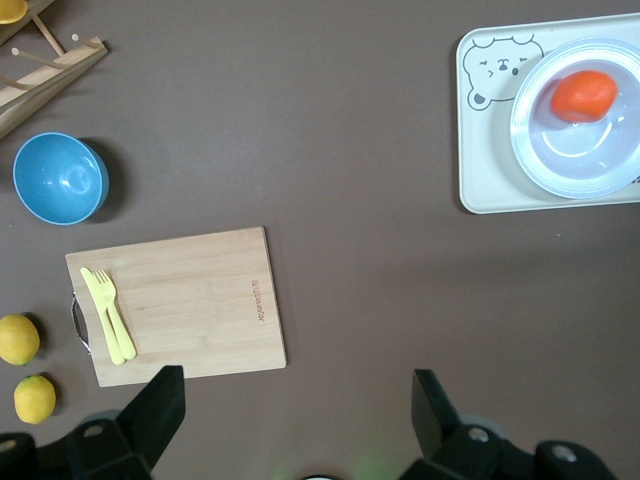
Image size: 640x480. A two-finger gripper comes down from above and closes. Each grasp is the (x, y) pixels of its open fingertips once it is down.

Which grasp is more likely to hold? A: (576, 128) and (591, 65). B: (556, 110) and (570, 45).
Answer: A

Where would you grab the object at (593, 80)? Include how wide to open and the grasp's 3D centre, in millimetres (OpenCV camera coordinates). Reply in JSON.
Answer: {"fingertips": [[575, 66], [587, 129]], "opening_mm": 90, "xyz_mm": [370, -209, 550]}

